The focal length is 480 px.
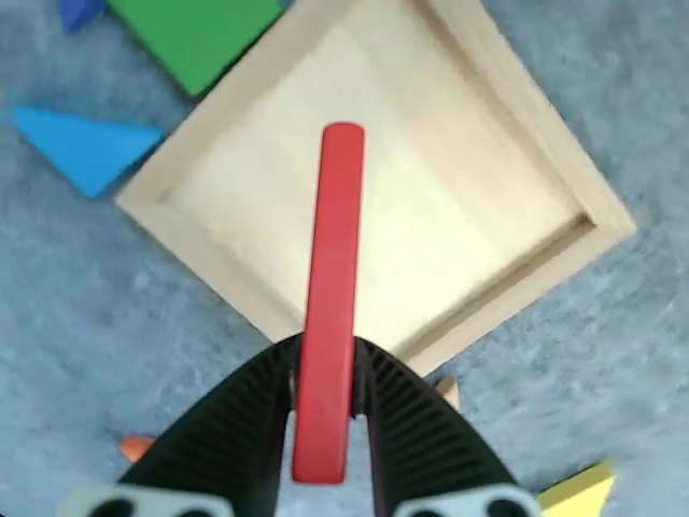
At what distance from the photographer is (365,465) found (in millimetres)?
217

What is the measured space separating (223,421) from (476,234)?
0.109 metres

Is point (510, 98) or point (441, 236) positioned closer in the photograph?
point (510, 98)

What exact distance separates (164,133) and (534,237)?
0.129 m

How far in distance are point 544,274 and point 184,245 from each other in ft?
0.405

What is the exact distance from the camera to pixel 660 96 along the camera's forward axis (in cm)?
15.1

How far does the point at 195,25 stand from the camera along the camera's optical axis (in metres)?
0.137

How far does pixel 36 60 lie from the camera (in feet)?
0.493

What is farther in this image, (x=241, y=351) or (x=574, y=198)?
(x=241, y=351)

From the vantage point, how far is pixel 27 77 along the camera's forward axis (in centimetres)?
15.2

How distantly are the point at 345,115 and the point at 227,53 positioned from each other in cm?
3.9

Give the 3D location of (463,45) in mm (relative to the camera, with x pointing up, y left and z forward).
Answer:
(60, -30, 138)

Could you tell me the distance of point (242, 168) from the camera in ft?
0.531

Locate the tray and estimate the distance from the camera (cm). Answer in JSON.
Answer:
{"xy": [538, 119], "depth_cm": 14.6}

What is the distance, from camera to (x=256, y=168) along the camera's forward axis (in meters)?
0.162

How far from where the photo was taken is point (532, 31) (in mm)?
144

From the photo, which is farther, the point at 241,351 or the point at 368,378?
the point at 241,351

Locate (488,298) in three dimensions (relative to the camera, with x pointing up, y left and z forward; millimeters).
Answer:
(-14, -47, 174)
